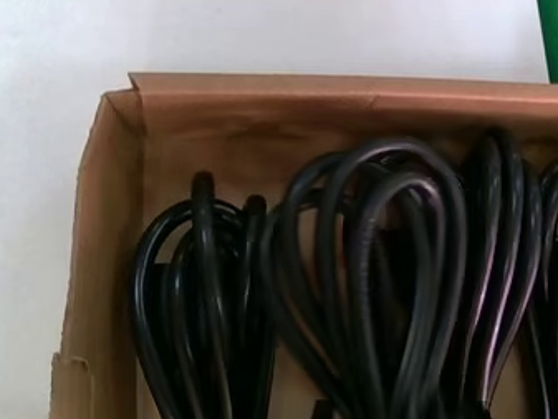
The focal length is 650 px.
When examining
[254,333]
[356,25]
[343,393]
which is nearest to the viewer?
[343,393]

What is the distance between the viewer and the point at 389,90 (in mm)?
207

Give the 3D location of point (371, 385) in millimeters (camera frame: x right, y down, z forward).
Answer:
(24, 46, 169)

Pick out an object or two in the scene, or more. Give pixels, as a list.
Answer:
- cords [380,305]

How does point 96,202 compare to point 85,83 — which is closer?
point 96,202

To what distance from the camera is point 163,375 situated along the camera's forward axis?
19.2cm

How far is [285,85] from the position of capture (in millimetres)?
203

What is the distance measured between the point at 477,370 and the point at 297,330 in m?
0.06

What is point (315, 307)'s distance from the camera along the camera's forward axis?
18.3 centimetres

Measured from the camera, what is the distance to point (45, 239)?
234 mm

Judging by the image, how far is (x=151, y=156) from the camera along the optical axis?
232 mm

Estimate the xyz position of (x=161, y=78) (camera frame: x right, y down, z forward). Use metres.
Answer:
(-0.034, -0.038, 0.197)

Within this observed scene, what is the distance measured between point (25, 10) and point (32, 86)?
28 millimetres

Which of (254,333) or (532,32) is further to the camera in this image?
(532,32)

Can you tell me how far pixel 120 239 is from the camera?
207 millimetres

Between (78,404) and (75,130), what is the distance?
0.331 feet

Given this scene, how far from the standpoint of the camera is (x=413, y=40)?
10.20 inches

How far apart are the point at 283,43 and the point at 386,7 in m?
0.05
